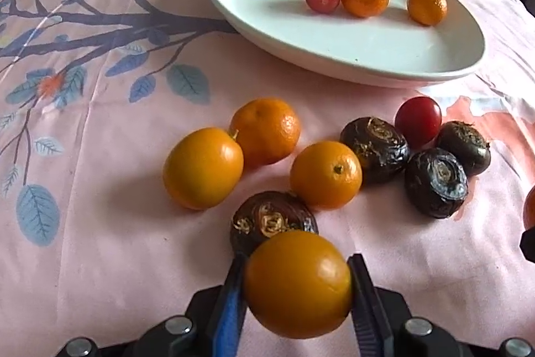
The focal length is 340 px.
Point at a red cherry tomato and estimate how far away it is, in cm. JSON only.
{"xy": [418, 119], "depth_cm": 19.8}
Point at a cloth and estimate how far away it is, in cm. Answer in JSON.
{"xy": [31, 134], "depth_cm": 17.3}
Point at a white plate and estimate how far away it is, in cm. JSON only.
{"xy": [387, 50], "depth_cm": 26.3}
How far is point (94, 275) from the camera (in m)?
0.139
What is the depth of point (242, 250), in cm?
14.6
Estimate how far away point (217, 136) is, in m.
0.156
